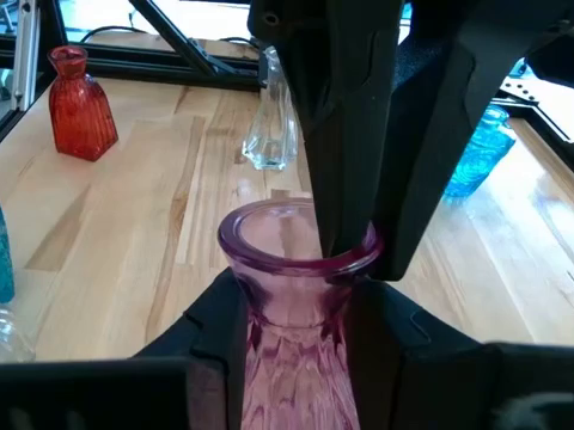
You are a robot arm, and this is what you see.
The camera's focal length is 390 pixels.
From this vantage point, how far off is the pink vase at 295,282? Say it as you would aloud. -> Eight centimetres
I'm about to grab the red vase at 80,111. How wide is it? Say it as you would aloud. -> Six centimetres
Checking: how far is the red vase at 80,111 from my camera right now? Say it as you would aloud. -> Forty-one centimetres
Longest visible extent of the red vase at 80,111? Say it as you would aloud. -> Twelve centimetres
